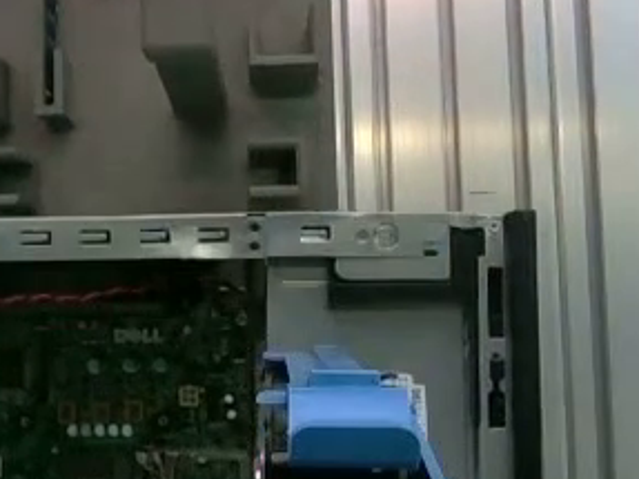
Q: camera to the point at x=321, y=199 distance pls
A rough figure will do. Reply in plain English.
A: It's roughly 50 centimeters from the lens.
Q: i need the depth for the point at x=475, y=431
A rough figure will do. Reply in plain English.
A: 34 centimeters, roughly.
Q: The point at x=125, y=7: less than 80 centimeters from camera?
A: Yes
Q: How long would a straight line from the point at x=453, y=219 to the point at x=555, y=125 be? A rough figure will do. Reply in plain English.
A: roughly 21 centimeters
